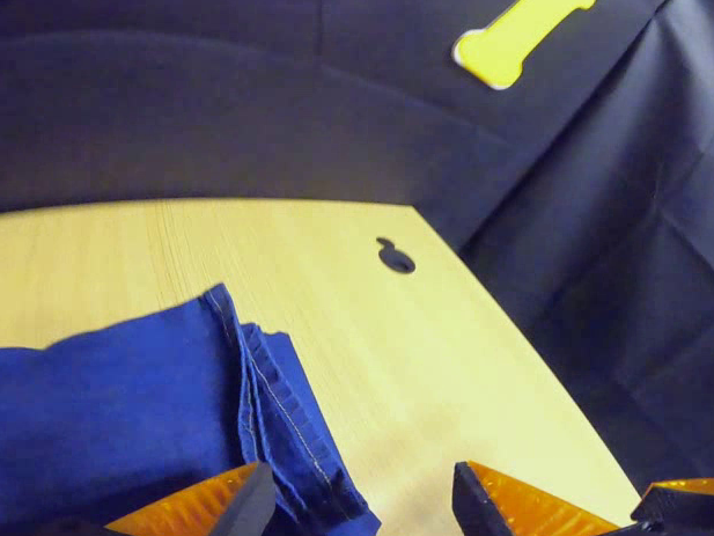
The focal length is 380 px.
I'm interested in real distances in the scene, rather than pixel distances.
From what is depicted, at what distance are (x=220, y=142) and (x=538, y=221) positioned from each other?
2.139 feet

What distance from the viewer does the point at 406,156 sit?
1.433 feet

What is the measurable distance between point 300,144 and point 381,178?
0.141 m

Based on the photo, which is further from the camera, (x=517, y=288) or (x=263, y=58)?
(x=517, y=288)

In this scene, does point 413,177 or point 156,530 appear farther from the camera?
point 413,177

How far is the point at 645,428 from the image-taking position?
1.968 feet

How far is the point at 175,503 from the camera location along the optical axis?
8.2 cm

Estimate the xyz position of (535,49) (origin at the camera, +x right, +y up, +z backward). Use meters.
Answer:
(0.213, 0.318, -0.345)

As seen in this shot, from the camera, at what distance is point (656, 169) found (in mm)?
575

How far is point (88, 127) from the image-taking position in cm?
21.1

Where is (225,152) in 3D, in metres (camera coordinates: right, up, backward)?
(-0.121, 0.124, -0.313)

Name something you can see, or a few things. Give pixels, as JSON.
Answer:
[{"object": "wooden table", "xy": [438, 369]}]

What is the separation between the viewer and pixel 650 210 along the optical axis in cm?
60.9

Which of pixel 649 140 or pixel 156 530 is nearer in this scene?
pixel 156 530

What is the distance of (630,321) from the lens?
0.661 meters

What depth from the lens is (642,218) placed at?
24.72 inches

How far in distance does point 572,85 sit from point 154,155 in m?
0.575

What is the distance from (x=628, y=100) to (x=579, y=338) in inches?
24.89
